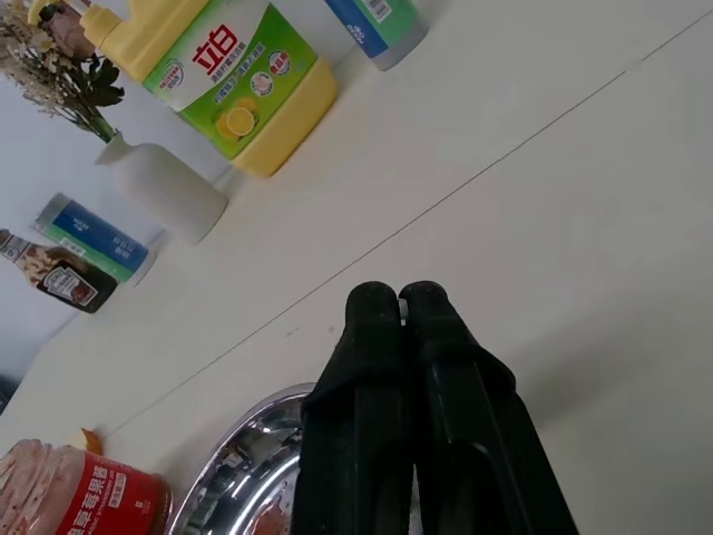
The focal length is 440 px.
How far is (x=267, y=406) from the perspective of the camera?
195mm

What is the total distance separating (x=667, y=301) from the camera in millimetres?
130

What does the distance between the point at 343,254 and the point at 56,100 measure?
36.7cm

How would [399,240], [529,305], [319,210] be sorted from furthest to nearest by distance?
[319,210], [399,240], [529,305]

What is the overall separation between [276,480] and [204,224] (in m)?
0.373

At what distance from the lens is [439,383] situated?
64mm

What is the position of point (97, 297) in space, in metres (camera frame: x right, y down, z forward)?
(-0.407, 0.047, 0.699)

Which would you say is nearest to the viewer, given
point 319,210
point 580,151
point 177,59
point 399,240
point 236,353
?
point 580,151

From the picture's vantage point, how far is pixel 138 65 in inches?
15.34

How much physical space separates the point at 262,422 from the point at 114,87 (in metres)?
0.424

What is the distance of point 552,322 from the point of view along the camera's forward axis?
0.152 m

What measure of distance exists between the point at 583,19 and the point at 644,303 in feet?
0.646

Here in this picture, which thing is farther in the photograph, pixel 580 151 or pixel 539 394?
pixel 580 151

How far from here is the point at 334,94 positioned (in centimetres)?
46.4

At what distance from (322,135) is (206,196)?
0.541 ft

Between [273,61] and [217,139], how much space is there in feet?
0.305

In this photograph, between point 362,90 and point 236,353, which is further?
point 362,90

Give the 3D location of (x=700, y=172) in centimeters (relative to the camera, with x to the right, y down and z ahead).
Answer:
(11.9, -3.3, 14.8)

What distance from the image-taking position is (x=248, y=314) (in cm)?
32.2

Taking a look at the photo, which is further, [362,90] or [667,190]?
[362,90]

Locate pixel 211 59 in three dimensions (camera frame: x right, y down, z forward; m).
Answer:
(-0.129, -0.192, 0.402)

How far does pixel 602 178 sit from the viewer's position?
6.87 inches

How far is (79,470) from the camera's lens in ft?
0.726
